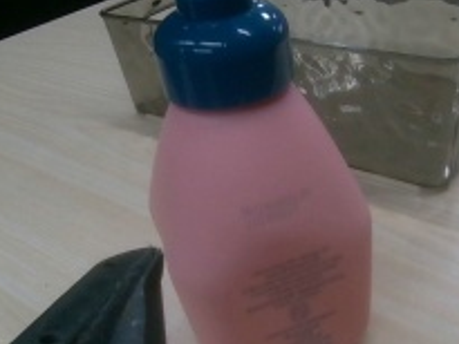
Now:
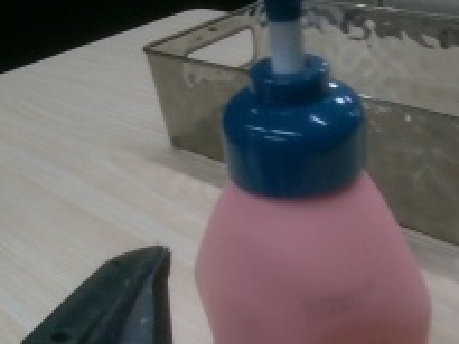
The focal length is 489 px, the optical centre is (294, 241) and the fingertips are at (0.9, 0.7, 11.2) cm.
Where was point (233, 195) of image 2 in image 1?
[173, 115]
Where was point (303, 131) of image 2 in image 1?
[229, 41]
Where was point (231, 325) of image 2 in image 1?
[180, 240]
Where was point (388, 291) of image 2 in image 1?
[323, 198]
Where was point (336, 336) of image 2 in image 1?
[277, 242]
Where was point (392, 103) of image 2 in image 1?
[340, 48]
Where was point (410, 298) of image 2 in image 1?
[347, 206]
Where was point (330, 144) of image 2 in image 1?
[255, 54]
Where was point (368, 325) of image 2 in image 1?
[307, 232]
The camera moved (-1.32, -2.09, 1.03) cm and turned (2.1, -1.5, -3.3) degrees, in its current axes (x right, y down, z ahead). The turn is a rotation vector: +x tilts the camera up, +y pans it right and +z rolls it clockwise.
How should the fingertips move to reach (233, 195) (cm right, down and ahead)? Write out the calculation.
In image 1: (173, 115)
Lens distortion: small
With the camera's turn undone = (173, 115) rotated by (-2.1, 1.5, 3.3) degrees = (194, 128)
Parallax in y = 128 - 195 = -67 px
Pixels from centre = 128 - 241 = -113 px
Depth = (focal length × move down - pixels from centre × move ahead) / parallax = (489 × (-2.09) - (-113) × 1.03) / (-67) = (-1022.01 - (-116.39)) / (-67) = -905.62 / (-67) = 13.5 cm
Right of the camera = (x - centre x) × depth / focal length = (233 - 294) × 13.5 / 489 = -1.7 cm
Down from the camera = (y - centre y) × depth / focal length = (195 - 241) × 13.5 / 489 = -1.3 cm
From the fingertips = (right, down, depth) - fingertips = (-1.7, -1.3, 13.5) - (0.9, 0.7, 11.2) = (-2.6, -2.0, 2.3) cm
Is that point where the fingertips would close? no
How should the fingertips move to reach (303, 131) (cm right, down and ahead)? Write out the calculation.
In image 1: (229, 41)
Lens distortion: small
With the camera's turn undone = (229, 41) rotated by (-2.1, 1.5, 3.3) degrees = (254, 59)
Parallax in y = 59 - 131 = -72 px
Pixels from centre = 59 - 241 = -182 px
Depth = (focal length × move down - pixels from centre × move ahead) / parallax = (489 × (-2.09) - (-182) × 1.03) / (-72) = (-1022.01 - (-187.46)) / (-72) = -834.55 / (-72) = 11.6 cm
Right of the camera = (x - centre x) × depth / focal length = (303 - 294) × 11.6 / 489 = 0.2 cm
Down from the camera = (y - centre y) × depth / focal length = (131 - 241) × 11.6 / 489 = -2.6 cm
From the fingertips = (right, down, depth) - fingertips = (0.2, -2.6, 11.6) - (0.9, 0.7, 11.2) = (-0.7, -3.3, 0.4) cm
Is that point where the fingertips would close? no
